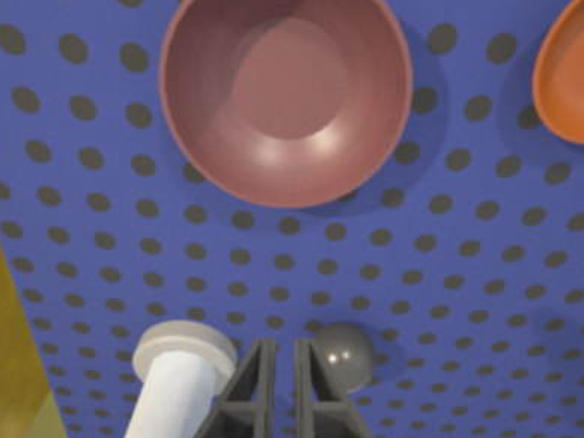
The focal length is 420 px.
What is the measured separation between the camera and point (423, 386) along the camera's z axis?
1.319 ft

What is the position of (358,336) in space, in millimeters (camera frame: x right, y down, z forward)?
(52, 92, 324)

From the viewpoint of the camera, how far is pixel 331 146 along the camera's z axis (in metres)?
0.257

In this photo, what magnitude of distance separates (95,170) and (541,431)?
50.2 centimetres

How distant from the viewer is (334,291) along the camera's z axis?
33.7cm

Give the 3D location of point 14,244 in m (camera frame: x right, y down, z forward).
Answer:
(-0.210, 0.020, 0.321)

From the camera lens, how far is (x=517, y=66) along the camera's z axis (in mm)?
239

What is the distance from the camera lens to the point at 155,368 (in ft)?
1.135

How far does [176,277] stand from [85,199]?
0.088 m

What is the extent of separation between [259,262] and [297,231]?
0.042 metres

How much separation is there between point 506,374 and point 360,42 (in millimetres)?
334

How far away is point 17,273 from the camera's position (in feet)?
1.107

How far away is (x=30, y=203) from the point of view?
301mm

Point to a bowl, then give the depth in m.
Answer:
(285,79), 0.244 m

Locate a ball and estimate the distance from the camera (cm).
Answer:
[348,352], 31.3 cm

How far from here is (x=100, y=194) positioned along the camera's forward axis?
0.295 metres
